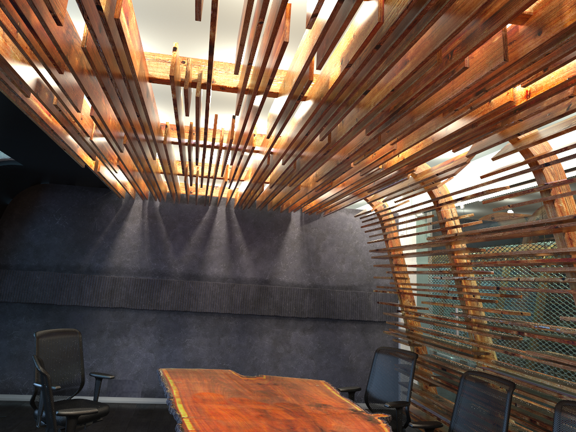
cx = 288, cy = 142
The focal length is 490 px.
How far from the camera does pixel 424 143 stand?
3908 mm

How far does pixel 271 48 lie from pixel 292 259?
615 cm

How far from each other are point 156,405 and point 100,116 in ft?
17.3

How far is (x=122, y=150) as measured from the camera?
15.2ft

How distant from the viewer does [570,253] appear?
3.39 meters

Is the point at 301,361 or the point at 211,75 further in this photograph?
the point at 301,361

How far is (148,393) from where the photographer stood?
23.6 ft

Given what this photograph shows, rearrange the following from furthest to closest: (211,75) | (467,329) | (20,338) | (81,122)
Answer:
(20,338) > (467,329) > (81,122) > (211,75)

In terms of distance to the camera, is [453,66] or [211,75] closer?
[453,66]

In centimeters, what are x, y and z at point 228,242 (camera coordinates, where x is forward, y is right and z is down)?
(794, -95, 162)

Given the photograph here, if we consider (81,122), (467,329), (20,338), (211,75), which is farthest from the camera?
(20,338)

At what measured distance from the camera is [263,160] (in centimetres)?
458

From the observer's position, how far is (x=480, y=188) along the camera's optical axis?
21.2ft

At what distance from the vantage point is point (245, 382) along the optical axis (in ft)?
16.5

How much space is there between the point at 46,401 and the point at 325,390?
271cm

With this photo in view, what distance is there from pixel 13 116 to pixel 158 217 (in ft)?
13.0

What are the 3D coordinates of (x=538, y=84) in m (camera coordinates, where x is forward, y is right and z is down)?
(2.71, 1.38, -0.32)

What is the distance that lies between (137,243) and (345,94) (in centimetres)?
574

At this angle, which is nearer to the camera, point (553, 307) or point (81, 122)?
point (81, 122)

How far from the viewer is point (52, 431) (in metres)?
3.12

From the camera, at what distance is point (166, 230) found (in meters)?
7.81

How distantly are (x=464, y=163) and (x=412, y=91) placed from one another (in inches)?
58.9

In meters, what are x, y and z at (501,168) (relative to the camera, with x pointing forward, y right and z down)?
(3.86, 1.67, 0.21)
